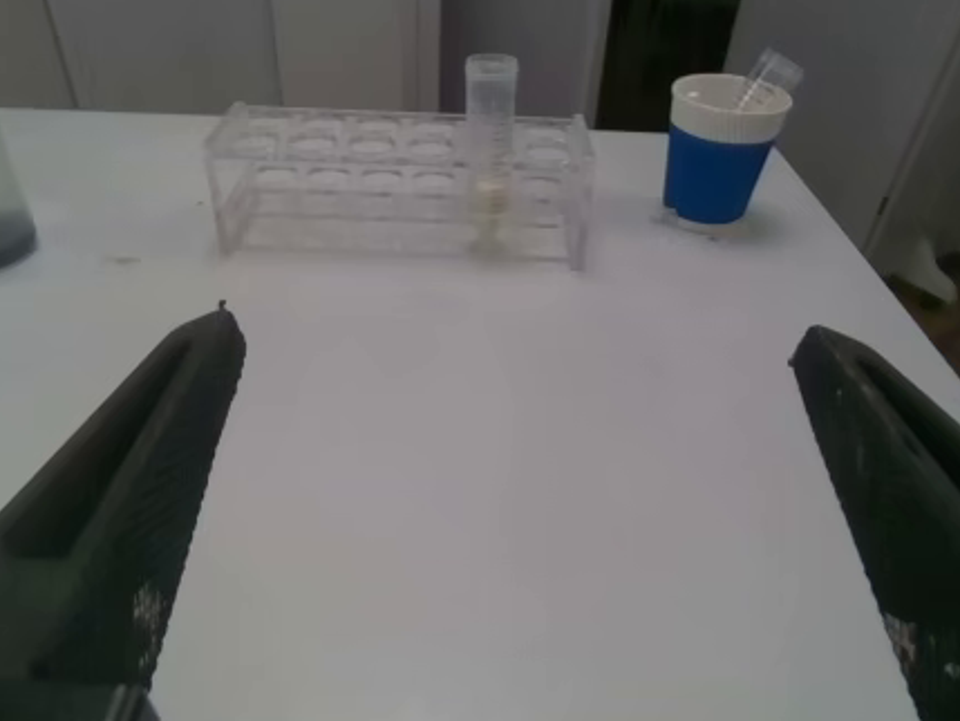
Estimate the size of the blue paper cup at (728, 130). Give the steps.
Physical size ≈ 10.3 cm
Edge pixels: (721, 221), (733, 74)
Size in pixels = √((733 − 721)² + (221 − 74)²) = 147 px
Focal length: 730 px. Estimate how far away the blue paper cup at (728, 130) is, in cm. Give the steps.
Depth = focal length × physical size ÷ size in pixels = 730 × 10.3 ÷ 147 = 51.1 cm
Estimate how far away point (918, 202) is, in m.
1.588
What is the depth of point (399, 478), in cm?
33.2
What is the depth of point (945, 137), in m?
1.492
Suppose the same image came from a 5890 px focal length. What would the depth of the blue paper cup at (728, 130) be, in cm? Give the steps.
Depth = focal length × physical size ÷ size in pixels = 5890 × 10.3 ÷ 147 = 412.7 cm
